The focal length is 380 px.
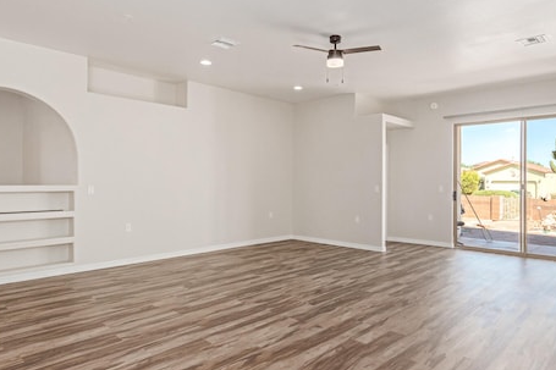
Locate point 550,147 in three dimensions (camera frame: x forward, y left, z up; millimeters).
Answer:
(6294, -4664, 647)

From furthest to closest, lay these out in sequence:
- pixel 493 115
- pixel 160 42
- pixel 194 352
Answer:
pixel 493 115
pixel 160 42
pixel 194 352

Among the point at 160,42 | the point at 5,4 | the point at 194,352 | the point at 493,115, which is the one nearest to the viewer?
the point at 194,352

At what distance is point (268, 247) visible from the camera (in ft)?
24.9

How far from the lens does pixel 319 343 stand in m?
3.08

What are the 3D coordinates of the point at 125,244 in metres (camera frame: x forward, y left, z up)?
(6.12, 2.35, -0.93)

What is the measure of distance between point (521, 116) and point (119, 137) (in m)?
6.76

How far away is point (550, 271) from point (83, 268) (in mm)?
6735

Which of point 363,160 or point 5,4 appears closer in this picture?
point 5,4

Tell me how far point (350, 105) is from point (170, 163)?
3609 mm

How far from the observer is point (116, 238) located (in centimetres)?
603

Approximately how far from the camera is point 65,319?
3732 mm

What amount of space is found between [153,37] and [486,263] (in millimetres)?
5854

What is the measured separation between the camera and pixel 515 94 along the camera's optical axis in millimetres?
6510

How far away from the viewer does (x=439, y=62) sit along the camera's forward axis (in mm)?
5404

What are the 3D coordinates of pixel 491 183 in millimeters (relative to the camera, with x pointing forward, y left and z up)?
(7011, -4035, 23)

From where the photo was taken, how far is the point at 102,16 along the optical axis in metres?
4.15

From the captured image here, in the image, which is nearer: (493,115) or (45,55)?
(45,55)

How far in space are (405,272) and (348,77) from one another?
10.7 ft

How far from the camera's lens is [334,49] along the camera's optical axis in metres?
4.46

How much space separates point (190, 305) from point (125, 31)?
321 centimetres

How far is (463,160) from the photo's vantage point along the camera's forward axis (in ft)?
24.1
